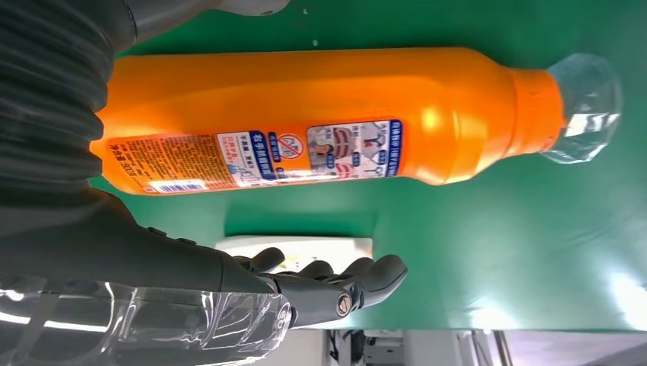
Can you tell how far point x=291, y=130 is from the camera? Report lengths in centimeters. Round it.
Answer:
18 centimeters
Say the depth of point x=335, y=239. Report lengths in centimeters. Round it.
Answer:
39 centimeters
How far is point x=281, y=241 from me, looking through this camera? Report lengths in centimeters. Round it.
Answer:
39 centimeters
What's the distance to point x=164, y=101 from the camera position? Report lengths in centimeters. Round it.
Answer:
18 centimeters
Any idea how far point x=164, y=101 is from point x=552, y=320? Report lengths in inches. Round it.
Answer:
29 inches
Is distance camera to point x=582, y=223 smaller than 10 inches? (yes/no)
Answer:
no
